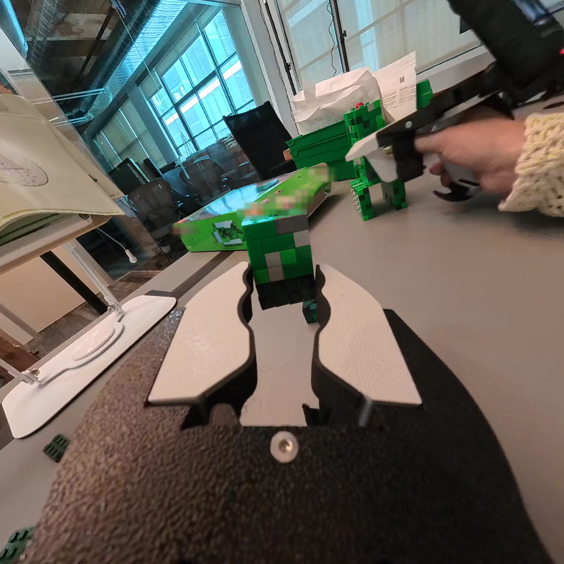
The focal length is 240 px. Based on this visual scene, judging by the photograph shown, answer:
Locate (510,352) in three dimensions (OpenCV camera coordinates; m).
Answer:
(0.140, 0.043, 0.145)

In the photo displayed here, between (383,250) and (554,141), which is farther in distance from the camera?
(383,250)

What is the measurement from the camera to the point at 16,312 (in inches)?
103.79

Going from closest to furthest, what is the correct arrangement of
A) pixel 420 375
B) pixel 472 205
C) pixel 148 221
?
pixel 420 375
pixel 472 205
pixel 148 221

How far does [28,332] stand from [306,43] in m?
5.210

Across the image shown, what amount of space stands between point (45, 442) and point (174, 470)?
12.20 inches

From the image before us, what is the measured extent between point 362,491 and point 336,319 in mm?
51

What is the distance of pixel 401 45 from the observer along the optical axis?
297.3 centimetres

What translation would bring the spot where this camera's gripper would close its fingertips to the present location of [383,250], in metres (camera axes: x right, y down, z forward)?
(0.122, -0.029, 0.143)

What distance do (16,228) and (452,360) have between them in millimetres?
444

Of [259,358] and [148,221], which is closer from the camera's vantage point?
[259,358]

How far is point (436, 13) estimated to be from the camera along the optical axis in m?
2.682

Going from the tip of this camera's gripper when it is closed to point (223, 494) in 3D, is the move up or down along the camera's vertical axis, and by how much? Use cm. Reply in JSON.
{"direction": "down", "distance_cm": 4.8}

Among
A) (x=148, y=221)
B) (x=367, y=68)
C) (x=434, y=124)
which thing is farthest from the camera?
(x=148, y=221)

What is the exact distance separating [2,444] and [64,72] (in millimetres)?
5950

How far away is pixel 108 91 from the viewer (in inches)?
174.53

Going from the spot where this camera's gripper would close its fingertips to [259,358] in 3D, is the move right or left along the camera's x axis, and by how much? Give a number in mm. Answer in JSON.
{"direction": "left", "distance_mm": 21}

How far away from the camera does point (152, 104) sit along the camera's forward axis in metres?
4.847

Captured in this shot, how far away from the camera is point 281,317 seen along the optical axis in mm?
257

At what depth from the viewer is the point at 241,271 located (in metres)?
0.116

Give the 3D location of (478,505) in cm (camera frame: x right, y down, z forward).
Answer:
(3.7, 4.2, 4.5)

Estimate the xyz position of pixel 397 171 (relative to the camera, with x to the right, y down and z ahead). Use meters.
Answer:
(0.136, -0.130, 0.278)

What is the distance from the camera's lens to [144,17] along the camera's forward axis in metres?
3.240

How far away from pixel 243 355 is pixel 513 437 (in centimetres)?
14.1

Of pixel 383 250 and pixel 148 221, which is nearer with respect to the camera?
pixel 383 250

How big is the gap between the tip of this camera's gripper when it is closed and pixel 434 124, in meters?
0.234

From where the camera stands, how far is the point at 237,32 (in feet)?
11.233
